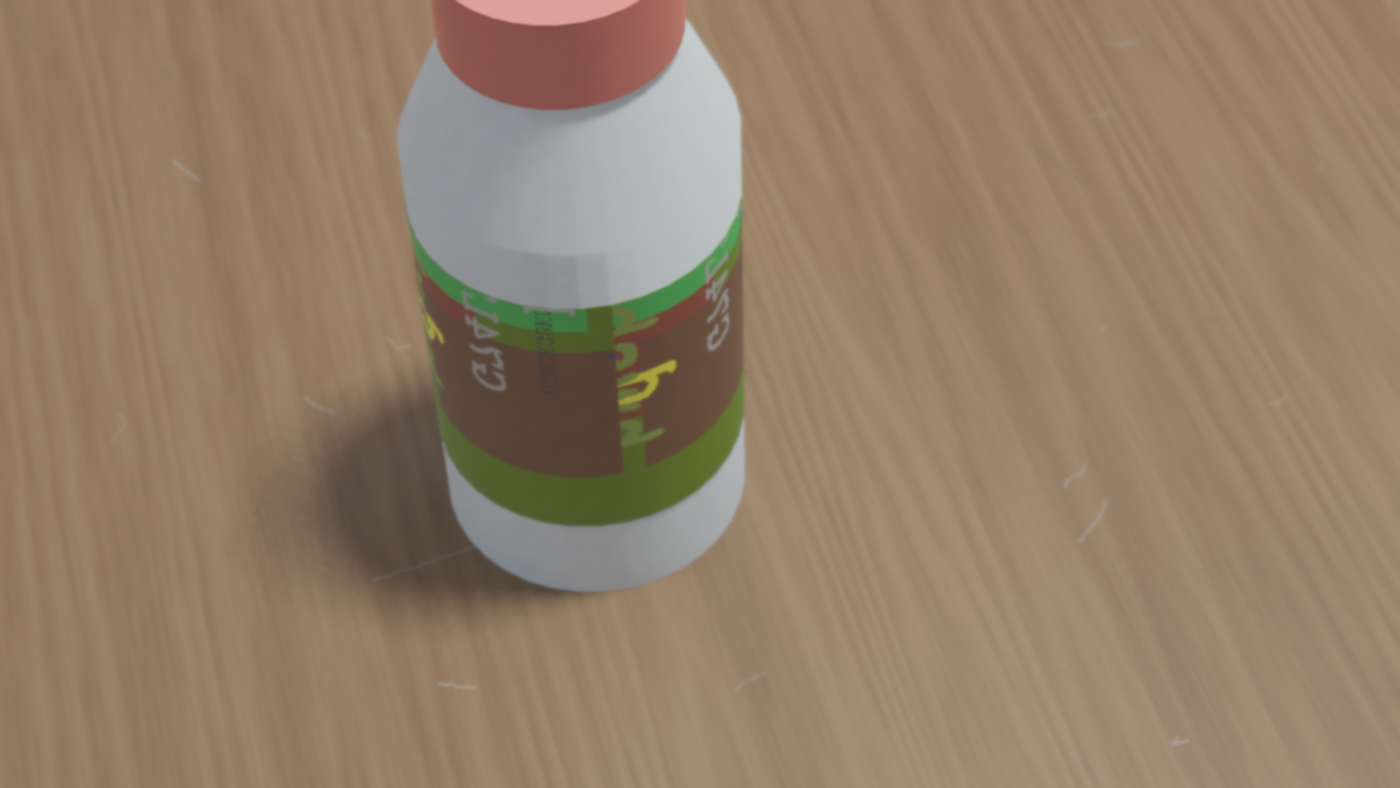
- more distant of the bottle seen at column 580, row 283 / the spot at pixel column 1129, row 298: spot at pixel column 1129, row 298
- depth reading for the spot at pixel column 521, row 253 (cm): 31
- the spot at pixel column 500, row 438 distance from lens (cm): 34
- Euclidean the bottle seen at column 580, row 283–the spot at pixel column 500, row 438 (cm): 3
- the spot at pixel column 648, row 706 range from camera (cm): 35
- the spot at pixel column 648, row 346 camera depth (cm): 32
